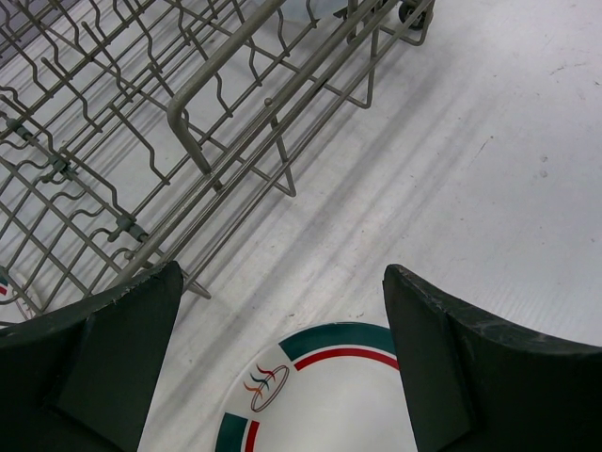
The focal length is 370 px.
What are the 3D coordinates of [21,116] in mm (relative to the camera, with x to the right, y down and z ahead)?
(-296, -123, 396)

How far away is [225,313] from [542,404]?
289 millimetres

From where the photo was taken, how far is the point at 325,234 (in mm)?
337

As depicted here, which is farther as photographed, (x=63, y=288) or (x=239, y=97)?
(x=239, y=97)

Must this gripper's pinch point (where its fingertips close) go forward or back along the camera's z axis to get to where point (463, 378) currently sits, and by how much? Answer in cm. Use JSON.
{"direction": "back", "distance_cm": 7.1}

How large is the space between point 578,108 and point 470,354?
0.383 metres

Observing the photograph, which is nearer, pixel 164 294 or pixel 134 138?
pixel 164 294

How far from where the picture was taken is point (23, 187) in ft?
1.255

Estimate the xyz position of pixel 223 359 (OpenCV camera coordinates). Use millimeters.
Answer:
(-59, 109, 311)

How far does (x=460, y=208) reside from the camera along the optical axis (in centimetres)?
32.8

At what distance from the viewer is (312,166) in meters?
0.363

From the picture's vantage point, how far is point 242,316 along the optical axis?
0.321m

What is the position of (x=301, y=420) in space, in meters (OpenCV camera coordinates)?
(0.006, 0.146, 0.281)

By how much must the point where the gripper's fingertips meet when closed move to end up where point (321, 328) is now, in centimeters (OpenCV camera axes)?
(2.6, 6.0, 13.7)

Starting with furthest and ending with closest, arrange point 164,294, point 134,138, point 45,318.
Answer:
point 134,138 > point 164,294 > point 45,318

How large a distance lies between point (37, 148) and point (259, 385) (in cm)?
33.4

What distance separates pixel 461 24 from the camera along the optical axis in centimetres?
39.9

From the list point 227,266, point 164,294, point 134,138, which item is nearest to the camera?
point 164,294

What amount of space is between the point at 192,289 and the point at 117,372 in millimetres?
240

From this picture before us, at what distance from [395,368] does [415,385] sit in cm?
18.5

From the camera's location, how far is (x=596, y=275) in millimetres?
293

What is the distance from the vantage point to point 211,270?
0.340 m

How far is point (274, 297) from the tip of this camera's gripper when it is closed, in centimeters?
17.9

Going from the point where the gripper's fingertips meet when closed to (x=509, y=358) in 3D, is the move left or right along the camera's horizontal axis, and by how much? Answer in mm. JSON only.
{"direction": "right", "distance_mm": 42}

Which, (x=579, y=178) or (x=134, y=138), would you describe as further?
(x=134, y=138)

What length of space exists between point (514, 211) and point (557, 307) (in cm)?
8.5

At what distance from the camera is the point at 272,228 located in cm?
34.6
